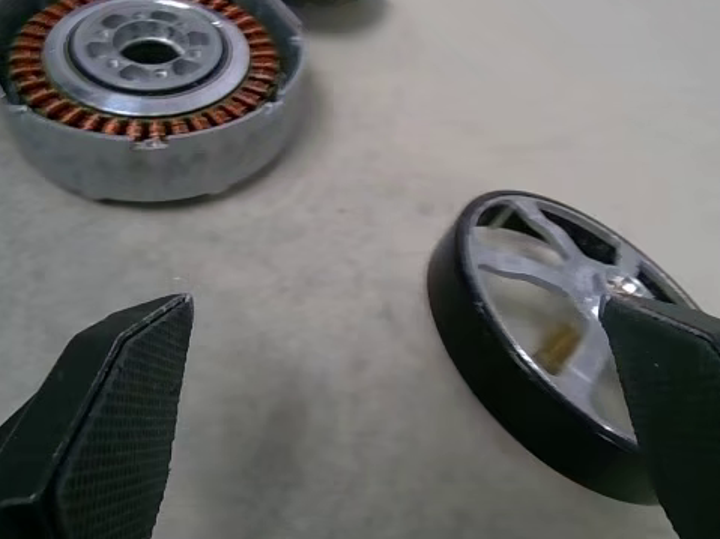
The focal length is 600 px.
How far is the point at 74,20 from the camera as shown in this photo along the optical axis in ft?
0.495

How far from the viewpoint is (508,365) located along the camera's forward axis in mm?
106

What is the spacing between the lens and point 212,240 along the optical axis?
14.4 centimetres

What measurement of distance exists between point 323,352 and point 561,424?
0.052 m

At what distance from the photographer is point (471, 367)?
0.360 feet

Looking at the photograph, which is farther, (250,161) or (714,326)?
(250,161)

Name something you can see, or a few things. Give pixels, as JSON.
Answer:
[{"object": "spoked rotor", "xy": [561, 341]}]

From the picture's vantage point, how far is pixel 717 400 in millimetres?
73

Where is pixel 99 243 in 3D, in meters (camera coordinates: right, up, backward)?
(-0.061, 0.006, -0.136)

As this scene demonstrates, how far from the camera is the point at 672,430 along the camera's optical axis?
8.2 centimetres

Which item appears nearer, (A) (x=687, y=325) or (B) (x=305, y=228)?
(A) (x=687, y=325)

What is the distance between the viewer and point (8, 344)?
11.5 centimetres

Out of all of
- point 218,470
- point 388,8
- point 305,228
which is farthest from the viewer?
point 388,8

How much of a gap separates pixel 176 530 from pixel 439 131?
13.6 cm

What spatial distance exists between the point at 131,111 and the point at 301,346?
0.225 ft

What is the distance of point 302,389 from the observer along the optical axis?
0.126 m

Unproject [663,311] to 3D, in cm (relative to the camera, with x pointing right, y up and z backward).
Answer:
(4.4, -0.6, -8.8)

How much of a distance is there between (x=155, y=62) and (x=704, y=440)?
0.489 ft
